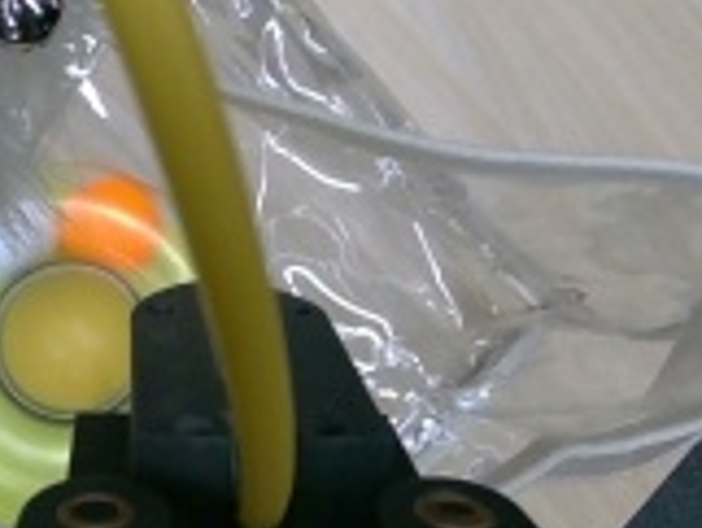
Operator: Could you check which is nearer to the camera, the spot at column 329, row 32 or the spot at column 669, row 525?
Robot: spot at column 329, row 32
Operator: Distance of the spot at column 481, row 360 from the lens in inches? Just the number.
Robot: 17.1
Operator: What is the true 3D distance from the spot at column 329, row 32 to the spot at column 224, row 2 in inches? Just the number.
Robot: 1.8
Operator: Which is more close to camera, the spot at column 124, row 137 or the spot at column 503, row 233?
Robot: spot at column 124, row 137
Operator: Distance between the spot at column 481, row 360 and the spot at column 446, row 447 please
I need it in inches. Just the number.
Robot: 1.6
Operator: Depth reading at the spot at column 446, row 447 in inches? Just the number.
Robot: 16.7
